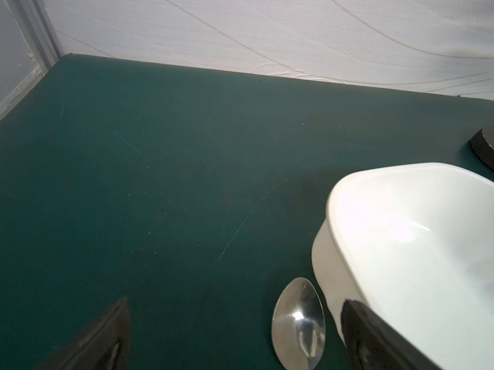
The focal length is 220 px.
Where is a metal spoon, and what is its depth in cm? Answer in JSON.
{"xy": [298, 322], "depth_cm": 14.3}
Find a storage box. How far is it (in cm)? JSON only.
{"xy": [437, 256], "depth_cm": 20.3}
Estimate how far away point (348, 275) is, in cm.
12.2
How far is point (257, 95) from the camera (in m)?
0.337
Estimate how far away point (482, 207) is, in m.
0.180
